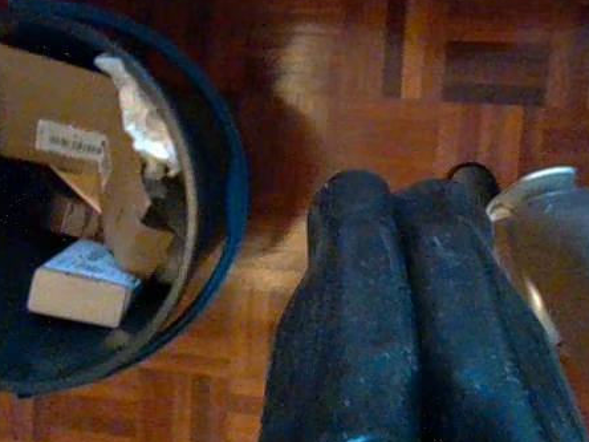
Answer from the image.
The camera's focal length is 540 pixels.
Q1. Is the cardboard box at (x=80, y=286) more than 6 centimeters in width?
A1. yes

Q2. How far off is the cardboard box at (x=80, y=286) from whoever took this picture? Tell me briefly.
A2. In camera coordinates, the cardboard box at (x=80, y=286) has a depth of 0.484 meters.

